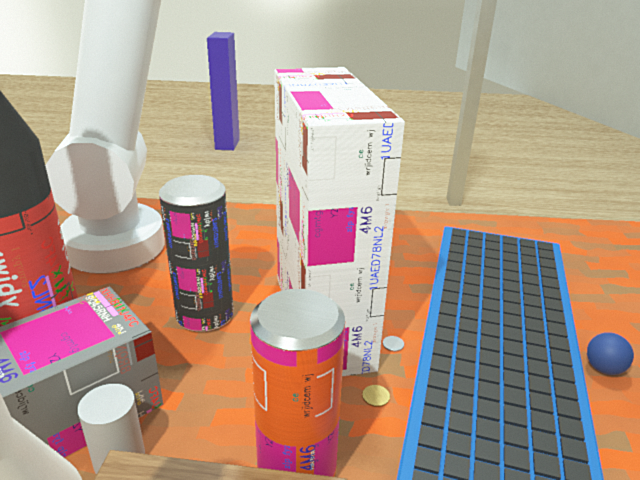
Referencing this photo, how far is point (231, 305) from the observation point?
497mm

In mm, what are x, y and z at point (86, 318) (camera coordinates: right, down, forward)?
(-167, 56, 388)

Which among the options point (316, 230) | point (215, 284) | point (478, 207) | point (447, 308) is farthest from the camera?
point (478, 207)

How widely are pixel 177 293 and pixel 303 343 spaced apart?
0.221 meters

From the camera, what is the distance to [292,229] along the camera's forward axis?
0.436 metres

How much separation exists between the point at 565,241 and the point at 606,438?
30.2 cm

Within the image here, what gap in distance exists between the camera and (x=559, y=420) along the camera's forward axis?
39.0 centimetres

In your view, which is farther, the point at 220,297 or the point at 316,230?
the point at 220,297

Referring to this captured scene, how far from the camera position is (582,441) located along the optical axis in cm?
37.4

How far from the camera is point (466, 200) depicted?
274.3 centimetres

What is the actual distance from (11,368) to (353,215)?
0.240 metres

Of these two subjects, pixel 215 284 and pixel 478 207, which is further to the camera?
pixel 478 207

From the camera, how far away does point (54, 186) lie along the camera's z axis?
0.517 m

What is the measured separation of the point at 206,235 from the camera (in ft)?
1.439

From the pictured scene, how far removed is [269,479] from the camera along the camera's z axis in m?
0.310

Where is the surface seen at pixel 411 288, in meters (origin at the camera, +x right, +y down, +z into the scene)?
(0.094, 0.050, 0.557)

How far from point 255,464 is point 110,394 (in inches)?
4.25
